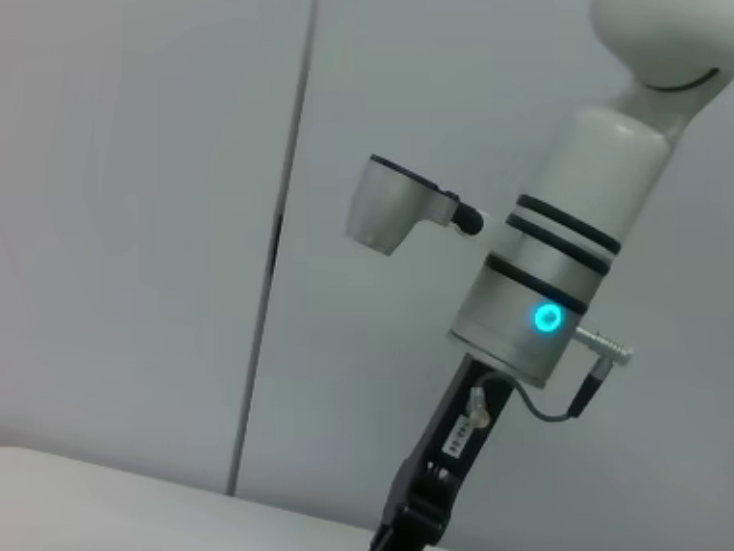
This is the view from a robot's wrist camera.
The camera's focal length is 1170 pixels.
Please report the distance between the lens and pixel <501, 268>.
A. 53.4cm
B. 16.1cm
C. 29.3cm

A.

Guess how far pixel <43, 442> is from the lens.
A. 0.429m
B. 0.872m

B.

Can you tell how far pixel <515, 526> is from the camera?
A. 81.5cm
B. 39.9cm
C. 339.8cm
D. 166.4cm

A.

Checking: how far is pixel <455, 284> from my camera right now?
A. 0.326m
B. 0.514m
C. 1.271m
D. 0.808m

D.

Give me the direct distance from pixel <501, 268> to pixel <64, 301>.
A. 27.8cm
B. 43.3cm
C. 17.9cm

B.

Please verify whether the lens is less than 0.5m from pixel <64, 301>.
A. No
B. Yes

A.

